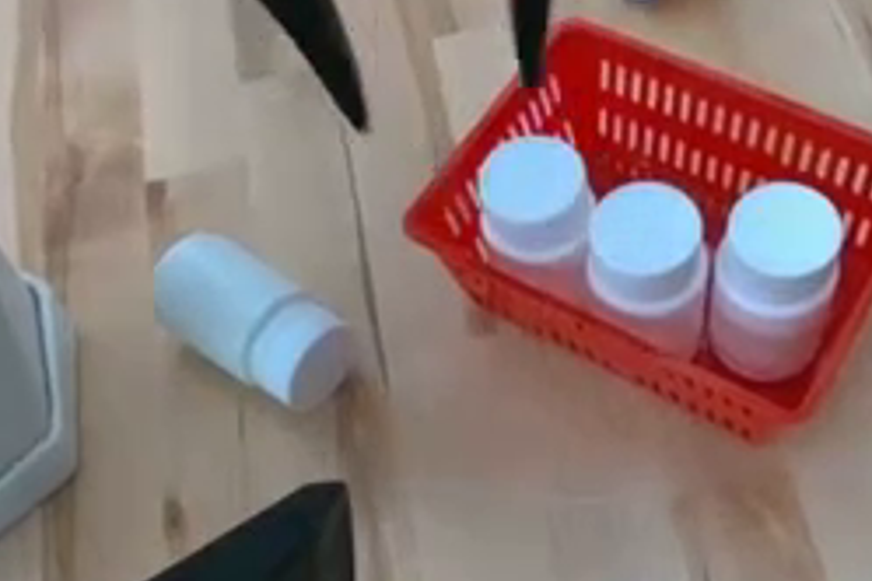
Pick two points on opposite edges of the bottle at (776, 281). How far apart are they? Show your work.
Actual span ≈ 3.8 cm
Edge pixels: (717, 274), (835, 289)
Span in pixels = sqrt((835 - 717)^2 + (289 - 274)^2) = 119 px
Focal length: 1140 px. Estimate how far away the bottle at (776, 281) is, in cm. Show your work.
Distance = focal length * actual span / span in pixels = 1140 * 3.8 / 119 = 36.4 cm
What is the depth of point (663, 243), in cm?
35.8
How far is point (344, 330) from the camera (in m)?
0.406
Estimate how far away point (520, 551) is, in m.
0.387
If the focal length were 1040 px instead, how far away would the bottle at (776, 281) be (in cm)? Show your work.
Distance = focal length * actual span / span in pixels = 1040 * 3.8 / 119 = 33.2 cm
